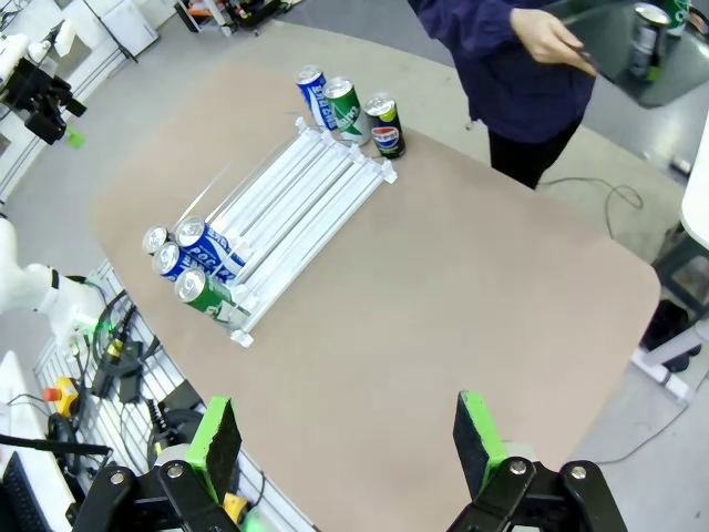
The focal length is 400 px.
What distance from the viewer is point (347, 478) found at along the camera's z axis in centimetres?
50.6

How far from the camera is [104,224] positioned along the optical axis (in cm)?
86.7

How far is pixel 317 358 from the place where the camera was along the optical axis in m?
0.59

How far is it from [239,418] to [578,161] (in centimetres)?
168.5

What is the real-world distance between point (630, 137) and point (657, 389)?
1.15m

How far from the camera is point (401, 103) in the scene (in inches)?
75.72

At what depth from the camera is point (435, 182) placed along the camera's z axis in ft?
2.12

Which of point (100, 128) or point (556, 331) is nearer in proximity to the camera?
point (556, 331)

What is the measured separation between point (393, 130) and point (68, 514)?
1105 mm

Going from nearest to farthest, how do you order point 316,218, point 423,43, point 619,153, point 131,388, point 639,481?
1. point 316,218
2. point 131,388
3. point 639,481
4. point 619,153
5. point 423,43

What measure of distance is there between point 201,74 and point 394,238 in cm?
264.9

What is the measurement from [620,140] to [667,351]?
106.1cm

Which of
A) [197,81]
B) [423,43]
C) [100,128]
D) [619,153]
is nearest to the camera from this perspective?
[619,153]

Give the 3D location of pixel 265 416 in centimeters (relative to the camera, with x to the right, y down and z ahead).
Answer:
(-13.4, 21.0, 57.2)

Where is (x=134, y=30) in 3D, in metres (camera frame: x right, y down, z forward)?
(-1.976, -2.207, 2.750)

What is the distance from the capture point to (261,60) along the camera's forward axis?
2.43m

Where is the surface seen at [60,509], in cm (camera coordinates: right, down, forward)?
(-73.7, 58.3, 68.7)

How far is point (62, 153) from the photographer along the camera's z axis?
2.83 m

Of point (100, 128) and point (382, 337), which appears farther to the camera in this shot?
point (100, 128)

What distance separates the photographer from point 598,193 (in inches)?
57.87

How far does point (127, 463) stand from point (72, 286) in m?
0.46

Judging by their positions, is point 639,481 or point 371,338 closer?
point 371,338

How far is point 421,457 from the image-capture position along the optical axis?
493 millimetres
